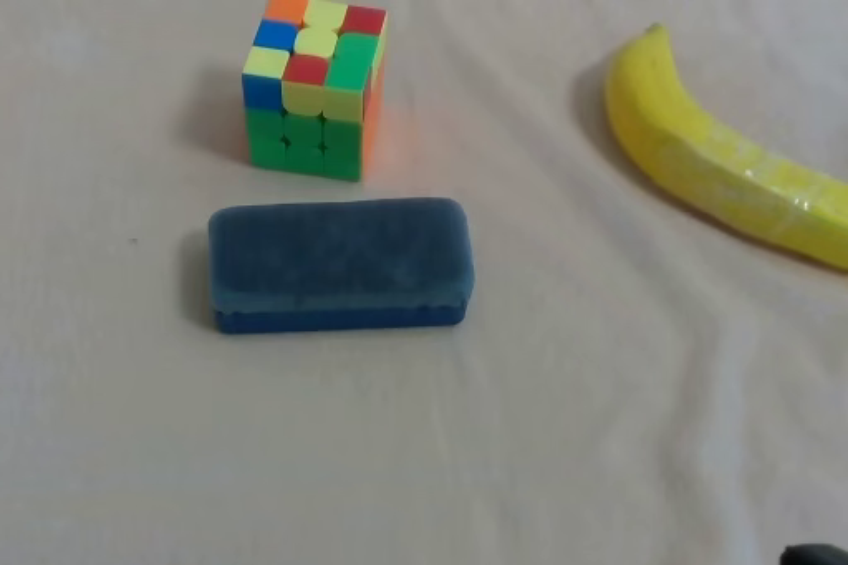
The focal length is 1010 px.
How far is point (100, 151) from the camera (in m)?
0.503
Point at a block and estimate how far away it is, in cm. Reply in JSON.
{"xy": [275, 33], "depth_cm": 46.2}
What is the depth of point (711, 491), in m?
0.403
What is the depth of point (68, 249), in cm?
47.0
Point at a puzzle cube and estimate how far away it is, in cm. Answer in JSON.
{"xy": [312, 82], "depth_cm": 44.8}
